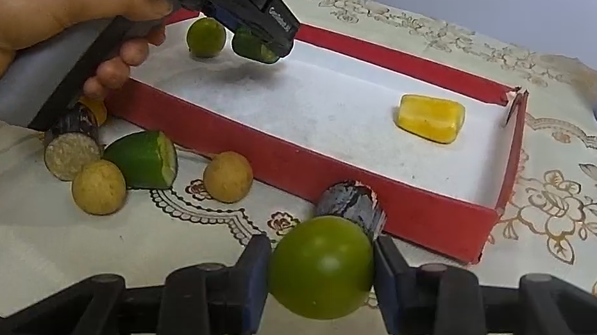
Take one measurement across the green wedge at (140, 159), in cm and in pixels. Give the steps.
Real size ≈ 3.1 cm
Edges: (140, 131), (140, 189)
Apparent size = 189 − 131 = 58 px
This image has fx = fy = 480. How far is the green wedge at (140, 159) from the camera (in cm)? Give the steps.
Depth = focal length × real size / apparent size = 480 × 3.1 / 58 = 25.7 cm
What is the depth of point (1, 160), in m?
0.244
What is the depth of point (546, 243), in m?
0.261
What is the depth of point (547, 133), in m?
0.393
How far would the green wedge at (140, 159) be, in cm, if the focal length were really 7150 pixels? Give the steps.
Depth = focal length × real size / apparent size = 7150 × 3.1 / 58 = 382.2 cm
